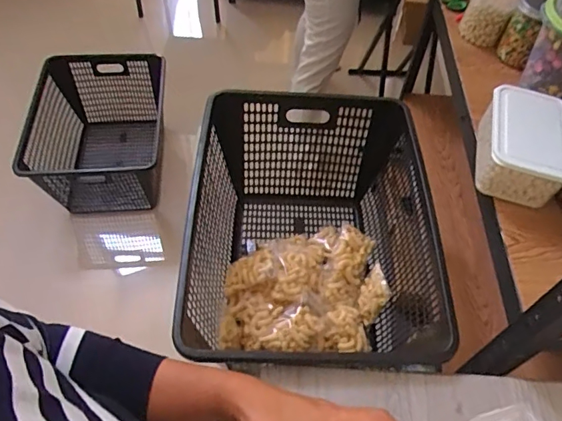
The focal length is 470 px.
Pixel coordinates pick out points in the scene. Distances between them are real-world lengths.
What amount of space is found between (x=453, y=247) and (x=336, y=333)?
0.405 meters

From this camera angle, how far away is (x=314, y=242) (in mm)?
1100

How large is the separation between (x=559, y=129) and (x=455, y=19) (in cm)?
44.3

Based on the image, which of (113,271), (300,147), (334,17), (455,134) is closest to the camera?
(300,147)

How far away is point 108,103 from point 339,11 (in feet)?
3.194

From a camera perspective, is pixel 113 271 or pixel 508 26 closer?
pixel 508 26

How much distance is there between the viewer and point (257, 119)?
3.413 ft

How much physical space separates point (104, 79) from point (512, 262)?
157.6cm

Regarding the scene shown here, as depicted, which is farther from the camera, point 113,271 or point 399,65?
point 399,65

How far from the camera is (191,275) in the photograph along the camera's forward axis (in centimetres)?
78.7

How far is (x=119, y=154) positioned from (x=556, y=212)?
153.9cm

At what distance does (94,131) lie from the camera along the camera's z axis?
1.880 metres

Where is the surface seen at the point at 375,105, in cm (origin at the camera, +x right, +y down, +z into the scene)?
(20.7, -23.0, 101.1)

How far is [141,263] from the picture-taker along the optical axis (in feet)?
6.158

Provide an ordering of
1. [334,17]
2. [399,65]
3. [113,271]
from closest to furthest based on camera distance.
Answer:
[334,17]
[113,271]
[399,65]

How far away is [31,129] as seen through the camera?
1.547 metres

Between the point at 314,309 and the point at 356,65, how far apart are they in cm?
146.5

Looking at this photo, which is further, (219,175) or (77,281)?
(77,281)

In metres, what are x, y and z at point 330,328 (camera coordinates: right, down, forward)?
(0.101, 0.241, 0.966)

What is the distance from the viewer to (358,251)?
1037 millimetres

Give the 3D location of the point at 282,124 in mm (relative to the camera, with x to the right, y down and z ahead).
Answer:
(4, -195, 1059)

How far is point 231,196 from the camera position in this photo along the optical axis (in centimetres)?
114.3

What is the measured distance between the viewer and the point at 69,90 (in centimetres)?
176.8
